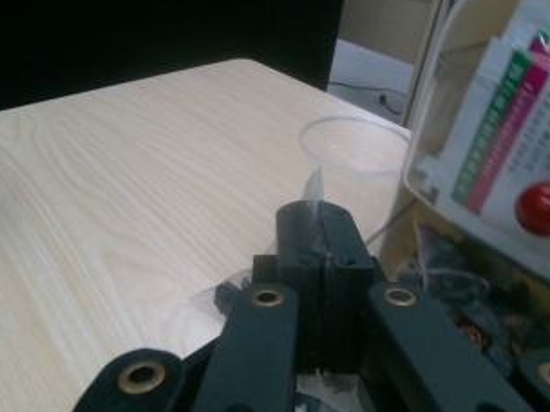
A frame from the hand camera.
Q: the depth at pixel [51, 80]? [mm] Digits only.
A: 725
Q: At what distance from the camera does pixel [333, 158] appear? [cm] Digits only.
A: 40.0
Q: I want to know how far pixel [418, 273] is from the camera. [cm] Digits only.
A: 19.1
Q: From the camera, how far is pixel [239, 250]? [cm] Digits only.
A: 29.3
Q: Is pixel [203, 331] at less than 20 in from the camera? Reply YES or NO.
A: YES.
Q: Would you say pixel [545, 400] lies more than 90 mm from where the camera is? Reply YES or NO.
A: NO.
